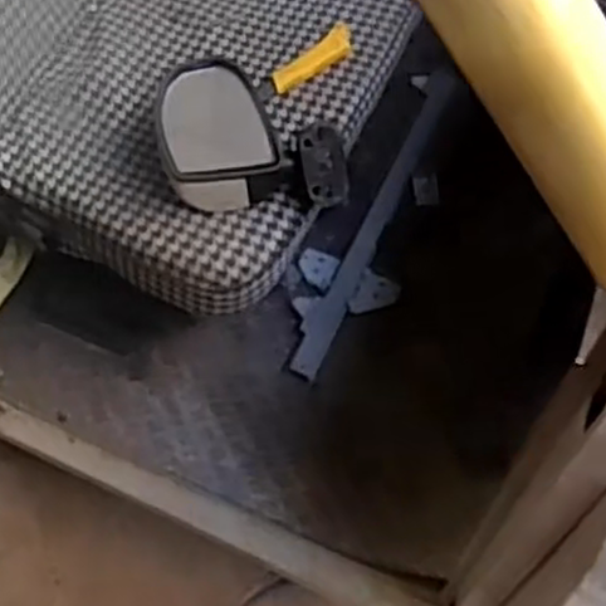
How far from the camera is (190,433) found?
1.278 metres

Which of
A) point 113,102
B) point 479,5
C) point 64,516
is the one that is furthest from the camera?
point 64,516

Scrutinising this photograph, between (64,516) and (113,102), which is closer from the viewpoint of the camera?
(113,102)

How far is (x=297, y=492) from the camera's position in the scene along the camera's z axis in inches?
48.46

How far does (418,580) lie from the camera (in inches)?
47.03

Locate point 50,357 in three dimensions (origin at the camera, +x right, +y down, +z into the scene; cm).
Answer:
(-35.7, 7.6, 131.8)

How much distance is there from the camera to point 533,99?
351mm

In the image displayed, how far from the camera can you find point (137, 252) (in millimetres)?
1052

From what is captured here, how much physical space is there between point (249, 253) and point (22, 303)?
0.437m

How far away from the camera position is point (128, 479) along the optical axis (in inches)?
50.41

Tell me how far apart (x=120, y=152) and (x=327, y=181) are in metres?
0.264

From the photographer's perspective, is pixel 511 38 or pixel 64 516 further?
pixel 64 516

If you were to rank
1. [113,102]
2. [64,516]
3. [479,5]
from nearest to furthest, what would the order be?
1. [479,5]
2. [113,102]
3. [64,516]

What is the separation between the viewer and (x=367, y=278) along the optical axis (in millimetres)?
1361

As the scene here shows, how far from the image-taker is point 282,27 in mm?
1198

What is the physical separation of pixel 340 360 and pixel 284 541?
0.251 meters

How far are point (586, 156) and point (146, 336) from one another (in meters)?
1.009

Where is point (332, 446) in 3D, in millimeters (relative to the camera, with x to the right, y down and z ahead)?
(37, 187, 1272)

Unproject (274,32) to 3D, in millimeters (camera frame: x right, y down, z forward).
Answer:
(-37, -353, 1193)

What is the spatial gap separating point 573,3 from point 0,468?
1398mm

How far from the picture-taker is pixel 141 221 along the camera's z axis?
1.066m

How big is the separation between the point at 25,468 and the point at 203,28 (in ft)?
2.567
